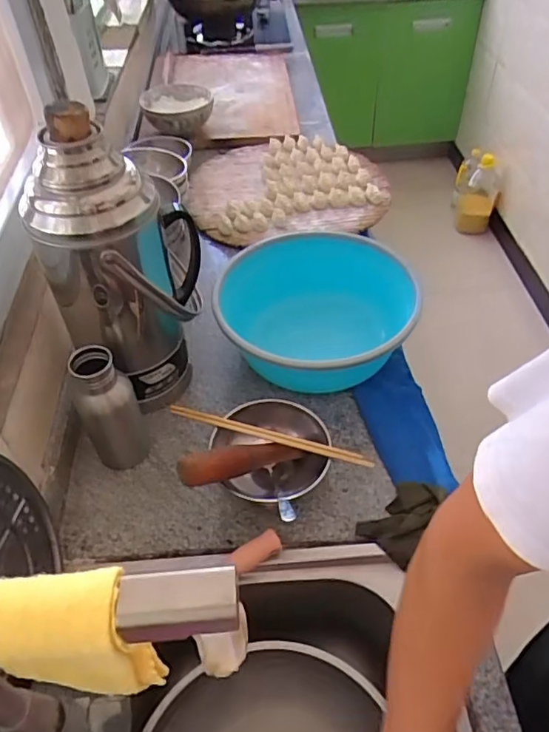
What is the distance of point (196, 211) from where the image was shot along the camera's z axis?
1164 millimetres

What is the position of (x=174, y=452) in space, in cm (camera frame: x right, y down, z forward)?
(-13.7, 11.7, 75.0)

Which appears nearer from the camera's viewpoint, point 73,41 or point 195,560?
point 195,560

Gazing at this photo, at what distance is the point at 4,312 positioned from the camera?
69.4cm

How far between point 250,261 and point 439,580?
579 millimetres

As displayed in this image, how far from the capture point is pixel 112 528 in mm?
675

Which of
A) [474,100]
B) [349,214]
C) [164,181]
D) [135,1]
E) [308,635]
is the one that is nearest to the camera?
[308,635]

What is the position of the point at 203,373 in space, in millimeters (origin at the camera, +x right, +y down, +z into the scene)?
(-111, 11, 852)

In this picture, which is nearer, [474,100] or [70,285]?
[70,285]

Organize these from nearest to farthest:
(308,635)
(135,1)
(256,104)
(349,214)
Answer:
1. (308,635)
2. (349,214)
3. (256,104)
4. (135,1)

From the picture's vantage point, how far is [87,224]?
58.9cm

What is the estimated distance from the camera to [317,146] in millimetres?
1296

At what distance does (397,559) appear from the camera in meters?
0.636

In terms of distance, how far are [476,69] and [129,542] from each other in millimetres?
2369

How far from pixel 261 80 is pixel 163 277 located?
125.6cm

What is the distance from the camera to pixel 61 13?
101.9 centimetres

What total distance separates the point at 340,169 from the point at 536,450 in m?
1.023

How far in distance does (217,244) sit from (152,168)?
217 millimetres

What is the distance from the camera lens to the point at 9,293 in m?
0.709

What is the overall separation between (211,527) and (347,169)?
2.814ft

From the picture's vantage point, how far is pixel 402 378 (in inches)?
32.01

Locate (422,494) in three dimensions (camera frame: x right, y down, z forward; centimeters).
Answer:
(18.1, 15.7, 67.2)

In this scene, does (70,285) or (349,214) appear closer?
(70,285)
